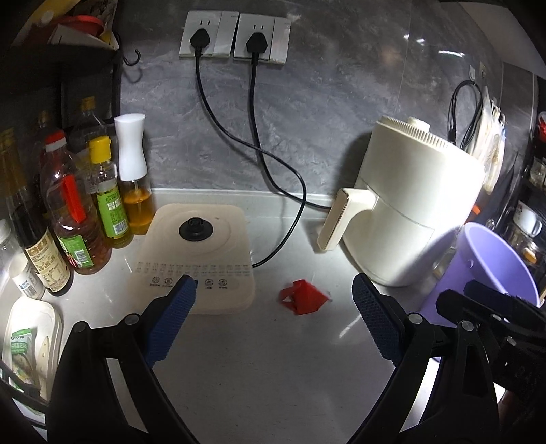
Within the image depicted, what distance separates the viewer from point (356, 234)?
353mm

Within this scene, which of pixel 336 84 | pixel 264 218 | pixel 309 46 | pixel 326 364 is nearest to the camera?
pixel 326 364

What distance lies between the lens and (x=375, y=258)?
0.309 m

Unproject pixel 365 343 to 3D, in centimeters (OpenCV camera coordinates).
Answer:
(12.7, 16.8, 22.8)

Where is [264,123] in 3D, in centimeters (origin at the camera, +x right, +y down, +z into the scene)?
(-1.4, -16.9, 34.5)

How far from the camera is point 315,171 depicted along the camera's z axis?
41.8 cm

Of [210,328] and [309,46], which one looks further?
[309,46]

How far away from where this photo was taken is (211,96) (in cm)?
29.9

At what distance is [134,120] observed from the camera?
23.0cm

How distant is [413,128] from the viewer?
221mm

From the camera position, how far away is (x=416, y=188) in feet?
0.756

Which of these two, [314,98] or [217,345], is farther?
[314,98]

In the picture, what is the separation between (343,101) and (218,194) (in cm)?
30.4

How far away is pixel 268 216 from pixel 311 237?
0.330ft

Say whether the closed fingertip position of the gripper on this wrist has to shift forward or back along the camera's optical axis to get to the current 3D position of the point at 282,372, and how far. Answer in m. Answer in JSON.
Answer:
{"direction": "forward", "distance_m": 0.061}

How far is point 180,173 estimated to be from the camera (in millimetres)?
368

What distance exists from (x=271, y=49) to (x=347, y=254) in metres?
0.390

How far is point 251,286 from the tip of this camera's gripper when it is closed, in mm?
139

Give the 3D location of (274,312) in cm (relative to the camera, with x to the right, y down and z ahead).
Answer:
(0.3, 12.4, 26.1)

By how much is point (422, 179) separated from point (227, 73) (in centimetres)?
33.5

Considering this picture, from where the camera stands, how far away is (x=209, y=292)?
239 mm

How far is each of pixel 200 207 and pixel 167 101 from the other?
8.24 inches

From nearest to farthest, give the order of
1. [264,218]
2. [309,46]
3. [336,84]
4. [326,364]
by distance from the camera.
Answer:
[326,364], [309,46], [336,84], [264,218]

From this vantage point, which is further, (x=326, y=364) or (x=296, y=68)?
(x=296, y=68)

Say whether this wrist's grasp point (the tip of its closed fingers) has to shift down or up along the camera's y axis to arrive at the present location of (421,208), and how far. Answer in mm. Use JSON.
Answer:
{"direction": "up", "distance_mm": 50}

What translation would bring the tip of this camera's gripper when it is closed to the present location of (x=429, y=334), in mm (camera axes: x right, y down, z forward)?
(60, 9, -77)

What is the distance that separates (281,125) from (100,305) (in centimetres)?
41.3
